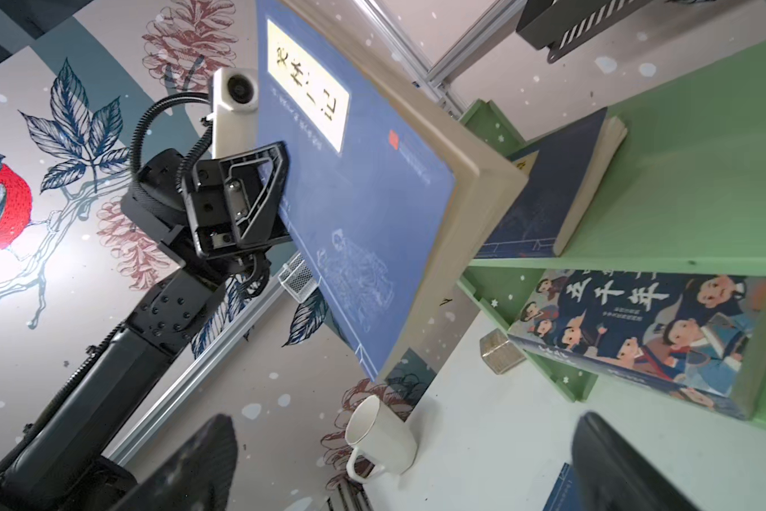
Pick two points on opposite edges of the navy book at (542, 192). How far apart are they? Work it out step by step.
Physical size ~ 13.5 cm
Edges: (508, 258), (583, 117)
Apparent size = sqrt((583 - 508)**2 + (258 - 117)**2) = 160 px
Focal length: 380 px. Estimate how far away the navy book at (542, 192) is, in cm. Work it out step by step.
Depth = focal length * physical size / apparent size = 380 * 13.5 / 160 = 32.1 cm
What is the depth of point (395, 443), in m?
0.649
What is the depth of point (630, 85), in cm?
61.6
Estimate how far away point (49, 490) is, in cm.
34.2
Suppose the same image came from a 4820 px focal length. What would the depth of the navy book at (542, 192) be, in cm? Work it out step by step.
Depth = focal length * physical size / apparent size = 4820 * 13.5 / 160 = 406.7 cm
